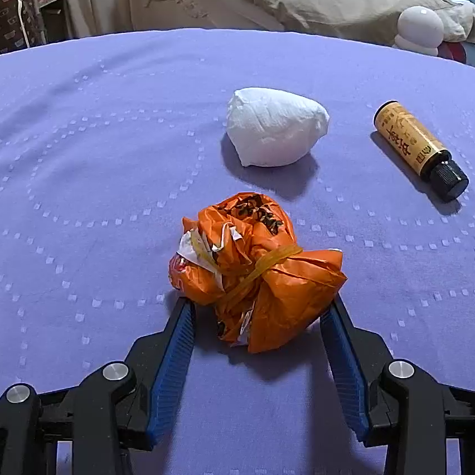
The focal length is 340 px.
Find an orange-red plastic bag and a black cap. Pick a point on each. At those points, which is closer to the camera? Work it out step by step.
Orange-red plastic bag: at (238, 260), depth ≈ 10.4 cm
Black cap: at (449, 179), depth ≈ 16.2 cm
Depths: 10.4 < 16.2
Closer to the camera: orange-red plastic bag
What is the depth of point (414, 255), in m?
0.148
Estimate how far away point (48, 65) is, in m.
0.262
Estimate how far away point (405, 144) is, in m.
0.181
